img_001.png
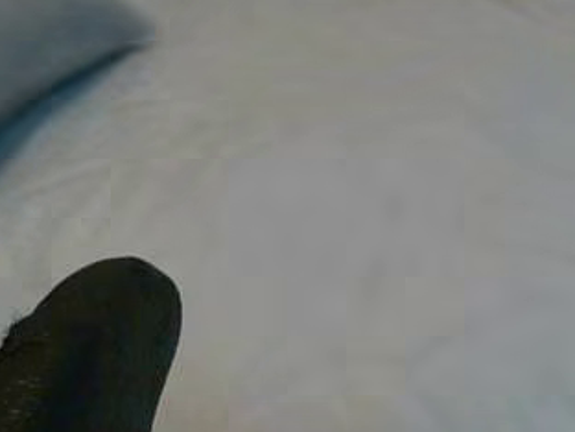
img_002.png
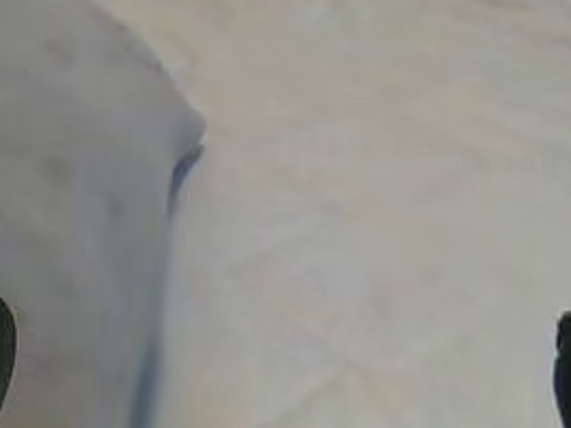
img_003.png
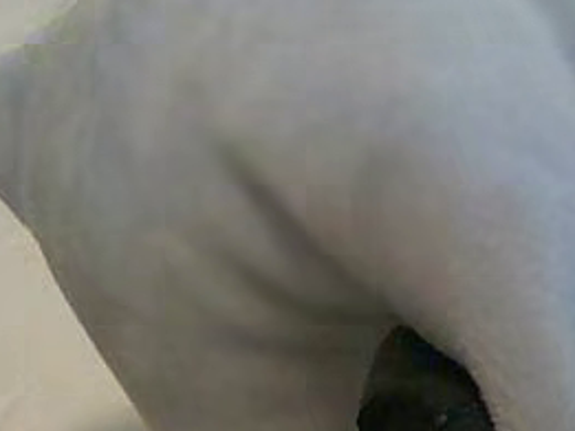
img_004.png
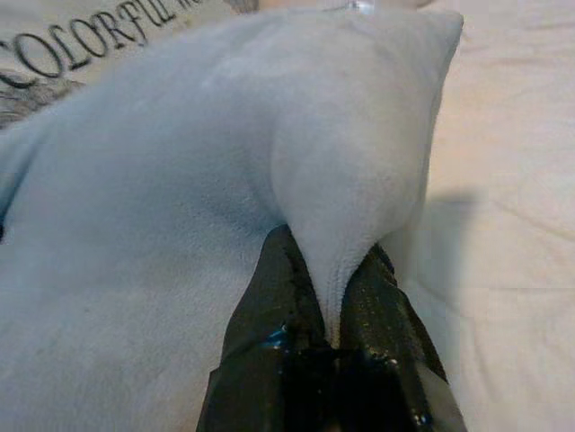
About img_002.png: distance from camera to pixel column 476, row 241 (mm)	478
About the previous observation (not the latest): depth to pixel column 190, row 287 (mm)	128
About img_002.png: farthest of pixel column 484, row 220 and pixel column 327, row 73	pixel column 327, row 73
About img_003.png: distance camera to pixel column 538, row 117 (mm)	84
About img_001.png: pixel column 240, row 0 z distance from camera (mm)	805
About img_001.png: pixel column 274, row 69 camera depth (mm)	646
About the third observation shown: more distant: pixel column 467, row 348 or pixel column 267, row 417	pixel column 267, row 417
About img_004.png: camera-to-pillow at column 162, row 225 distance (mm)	111
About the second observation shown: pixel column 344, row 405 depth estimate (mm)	370
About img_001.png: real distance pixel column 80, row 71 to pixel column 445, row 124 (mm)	323
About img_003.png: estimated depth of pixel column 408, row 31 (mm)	97
